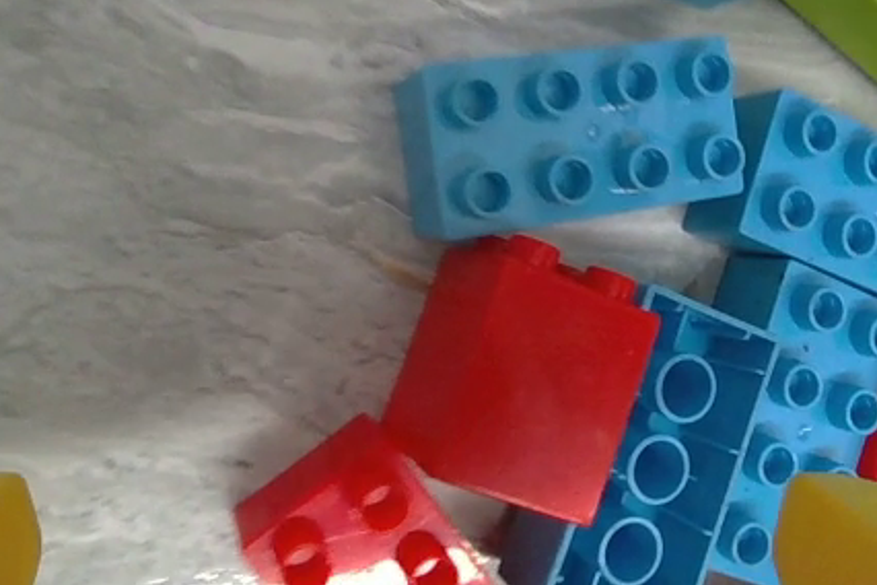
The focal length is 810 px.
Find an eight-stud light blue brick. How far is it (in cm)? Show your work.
Location: (820, 408)
Edge pixels: (730, 576), (825, 274)
Span in the image = sqrt((825 - 730)**2 + (576 - 274)**2) = 317 px
Physical span ~ 6.3 cm
Distance = focal length * physical span / span in the image = 810 * 6.3 / 317 = 16.1 cm
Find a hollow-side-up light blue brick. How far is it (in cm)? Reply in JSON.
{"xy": [618, 579], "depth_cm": 14.8}
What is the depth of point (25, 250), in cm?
14.3
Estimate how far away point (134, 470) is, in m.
0.15
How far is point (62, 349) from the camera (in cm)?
14.4
